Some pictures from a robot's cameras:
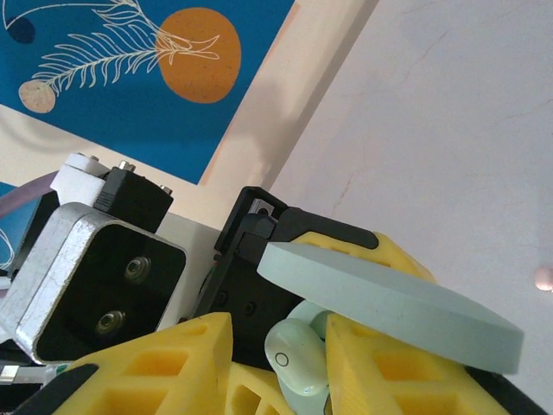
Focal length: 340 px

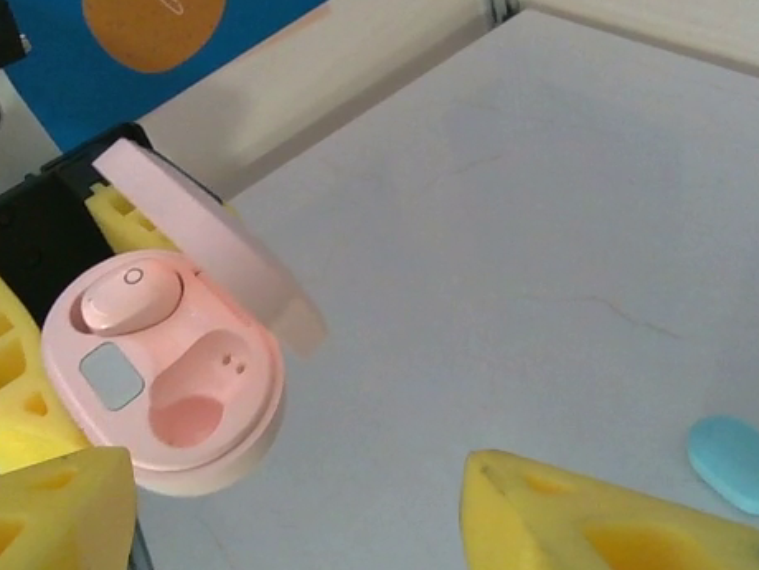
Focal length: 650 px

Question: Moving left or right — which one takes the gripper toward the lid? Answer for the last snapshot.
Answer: Left

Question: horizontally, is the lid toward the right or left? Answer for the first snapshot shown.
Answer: Right

